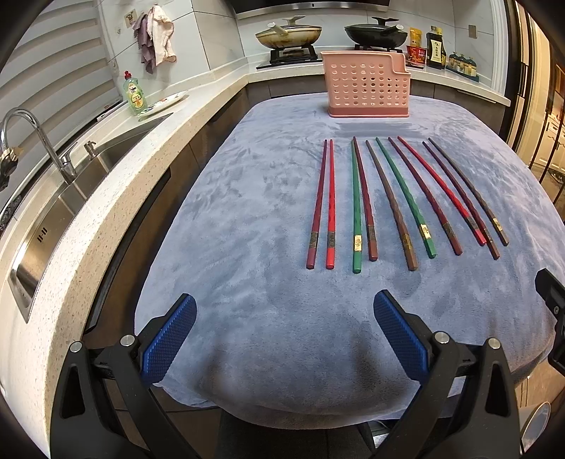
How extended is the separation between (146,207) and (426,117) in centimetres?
59.1

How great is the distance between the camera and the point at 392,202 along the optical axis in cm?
22.7

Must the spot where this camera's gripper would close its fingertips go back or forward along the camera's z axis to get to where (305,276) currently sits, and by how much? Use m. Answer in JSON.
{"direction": "forward", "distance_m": 0.062}

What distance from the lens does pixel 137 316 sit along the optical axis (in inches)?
7.54

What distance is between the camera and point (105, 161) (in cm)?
52.3

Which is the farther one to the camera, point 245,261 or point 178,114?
point 178,114

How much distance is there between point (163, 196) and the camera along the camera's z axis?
33.7cm

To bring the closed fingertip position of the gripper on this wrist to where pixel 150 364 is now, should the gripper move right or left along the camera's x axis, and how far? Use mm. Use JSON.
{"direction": "left", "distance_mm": 49}

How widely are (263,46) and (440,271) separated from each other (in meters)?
1.473

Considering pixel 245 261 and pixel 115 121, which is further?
pixel 115 121

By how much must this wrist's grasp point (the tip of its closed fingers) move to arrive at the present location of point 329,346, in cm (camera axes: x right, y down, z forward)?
(3.6, 5.6, 1.8)

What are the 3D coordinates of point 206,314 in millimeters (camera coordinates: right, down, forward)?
(-72, 80, 183)

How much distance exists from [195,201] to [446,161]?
1.305 feet

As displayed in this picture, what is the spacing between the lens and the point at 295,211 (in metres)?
0.248

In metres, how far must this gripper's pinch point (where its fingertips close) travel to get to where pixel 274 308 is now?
0.058

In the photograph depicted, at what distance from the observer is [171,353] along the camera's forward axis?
7.7 cm

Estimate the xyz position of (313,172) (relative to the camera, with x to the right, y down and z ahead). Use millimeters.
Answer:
(42, -78, 291)

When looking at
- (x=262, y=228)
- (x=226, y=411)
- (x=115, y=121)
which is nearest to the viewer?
(x=226, y=411)

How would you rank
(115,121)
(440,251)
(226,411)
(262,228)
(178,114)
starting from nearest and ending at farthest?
(226,411) < (440,251) < (262,228) < (178,114) < (115,121)

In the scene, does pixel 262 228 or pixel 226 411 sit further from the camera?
pixel 262 228

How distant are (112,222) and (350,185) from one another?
30.9 cm

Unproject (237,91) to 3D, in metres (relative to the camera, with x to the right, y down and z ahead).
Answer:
(-0.154, -0.467, 0.620)

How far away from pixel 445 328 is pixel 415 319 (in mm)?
103

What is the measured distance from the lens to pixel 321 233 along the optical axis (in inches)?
8.73

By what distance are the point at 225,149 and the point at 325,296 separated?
33.7 centimetres

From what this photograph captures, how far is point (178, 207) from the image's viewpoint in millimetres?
386

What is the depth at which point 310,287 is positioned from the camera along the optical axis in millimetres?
185
